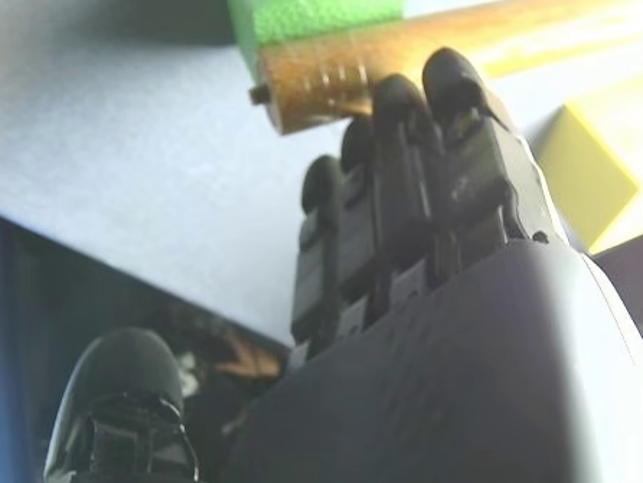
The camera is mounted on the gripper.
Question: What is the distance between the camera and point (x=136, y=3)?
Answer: around 21.0cm

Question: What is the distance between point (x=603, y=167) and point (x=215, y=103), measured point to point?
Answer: around 29.9cm

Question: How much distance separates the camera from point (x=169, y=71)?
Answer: around 24.2cm

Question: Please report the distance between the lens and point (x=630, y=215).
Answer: around 36.9cm

